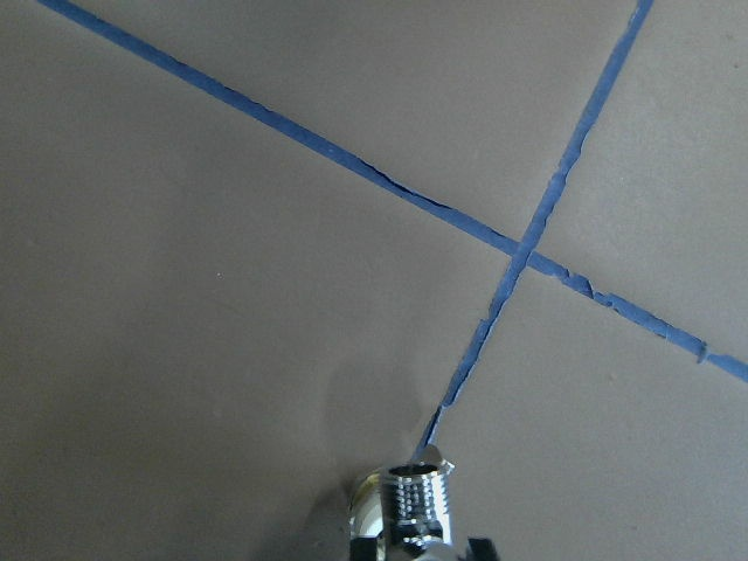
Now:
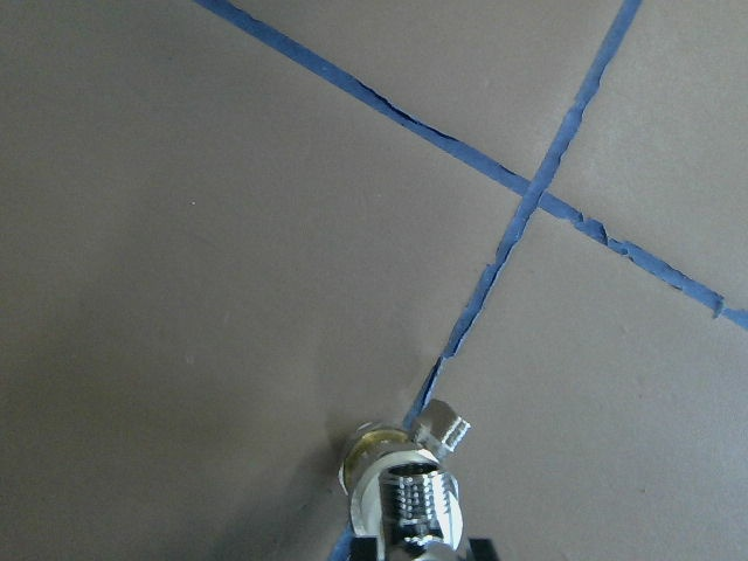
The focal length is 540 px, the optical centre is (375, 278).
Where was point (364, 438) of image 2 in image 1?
[370, 482]
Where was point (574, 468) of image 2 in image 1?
[567, 507]
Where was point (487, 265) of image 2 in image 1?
[481, 320]
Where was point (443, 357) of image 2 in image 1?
[442, 405]
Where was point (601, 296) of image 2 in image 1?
[588, 345]
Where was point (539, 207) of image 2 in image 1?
[528, 265]
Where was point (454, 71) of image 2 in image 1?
[446, 146]
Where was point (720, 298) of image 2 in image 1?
[704, 344]
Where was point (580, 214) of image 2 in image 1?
[566, 271]
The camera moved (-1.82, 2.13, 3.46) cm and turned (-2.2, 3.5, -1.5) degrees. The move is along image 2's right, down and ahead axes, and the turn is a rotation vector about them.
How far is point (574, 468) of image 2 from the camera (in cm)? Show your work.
Match in image 1: (567, 507)
Lens distortion: small
Without the rotation = (567, 507) rotated by (2.2, -3.5, 1.5) degrees = (522, 483)
Disparity in x = 522 - 574 = -52 px
Pixels from centre = 522 - 375 = 147 px
Depth = (focal length * move right - pixels from centre * move ahead) / disparity = (540 * (-1.82) - 147 * 3.46) / (-52) = (-982.8 - 508.62) / (-52) = -1491.42 / (-52) = 28.7 cm
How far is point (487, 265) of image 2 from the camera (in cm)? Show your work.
Match in image 1: (481, 320)
Lens distortion: small
Without the rotation = (481, 320) rotated by (2.2, -3.5, 1.5) degrees = (446, 301)
Disparity in x = 446 - 487 = -41 px
Pixels from centre = 446 - 375 = 71 px
Depth = (focal length * move right - pixels from centre * move ahead) / disparity = (540 * (-1.82) - 71 * 3.46) / (-41) = (-982.8 - 245.66) / (-41) = -1228.46 / (-41) = 30.0 cm
